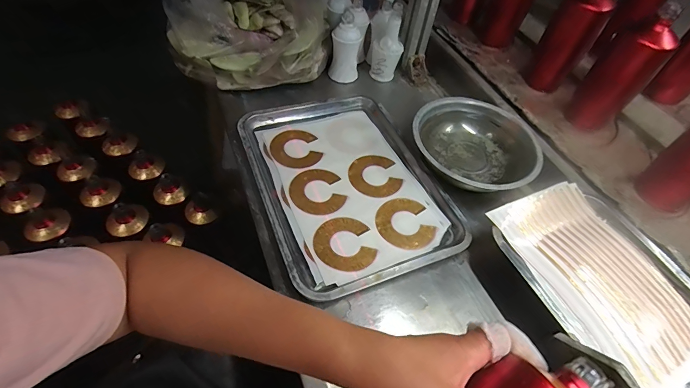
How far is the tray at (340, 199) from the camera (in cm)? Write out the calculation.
Endpoints: (319, 102), (384, 282)
True size ≈ 28.7 cm
Apparent size = √((384 - 319)² + (282 - 102)²) = 191 px
Focal length ≈ 350 px
Depth = focal length · true size / apparent size = 350 · 28.7 / 191 = 52.6 cm
